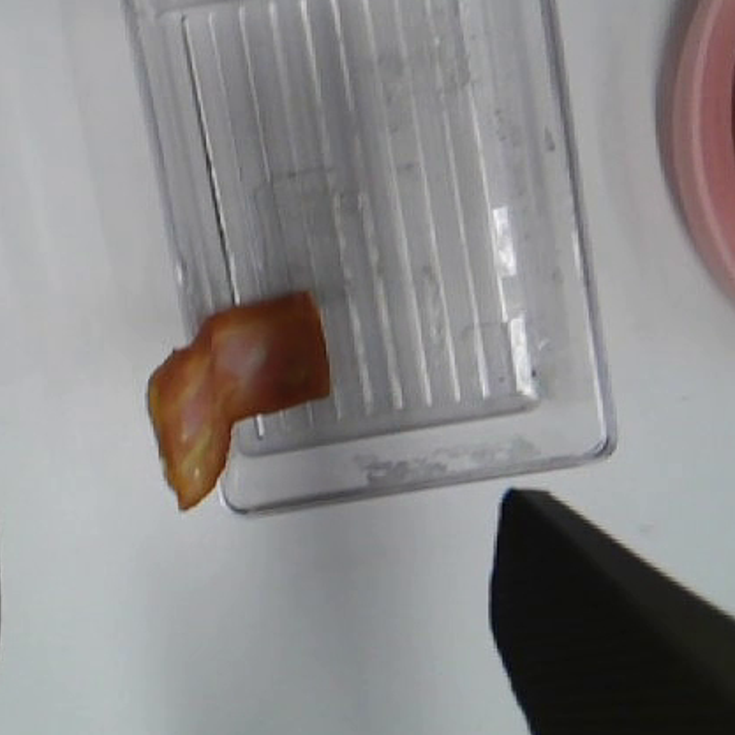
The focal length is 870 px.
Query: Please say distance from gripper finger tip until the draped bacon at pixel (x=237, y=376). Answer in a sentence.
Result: Measured from the fingertips, the draped bacon at pixel (x=237, y=376) is 205mm away.
